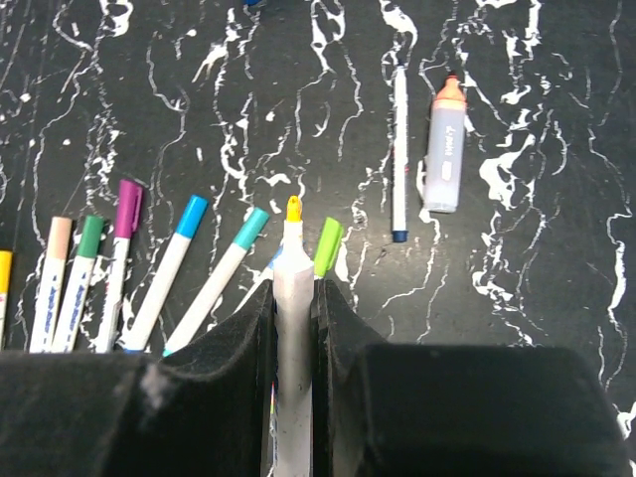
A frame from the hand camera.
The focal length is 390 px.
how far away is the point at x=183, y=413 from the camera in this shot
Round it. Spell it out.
Four centimetres.
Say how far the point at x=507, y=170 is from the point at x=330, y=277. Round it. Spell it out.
Fifteen centimetres.
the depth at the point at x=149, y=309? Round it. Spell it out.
Twenty-seven centimetres.
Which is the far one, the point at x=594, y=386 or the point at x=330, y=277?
The point at x=330, y=277.
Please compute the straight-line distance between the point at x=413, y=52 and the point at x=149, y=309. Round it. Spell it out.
Twenty-seven centimetres.
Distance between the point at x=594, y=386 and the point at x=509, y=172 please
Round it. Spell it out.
Twenty-eight centimetres.
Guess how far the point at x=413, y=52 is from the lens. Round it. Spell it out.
Twenty-nine centimetres.
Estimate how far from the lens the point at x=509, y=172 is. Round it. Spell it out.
Twenty-eight centimetres.
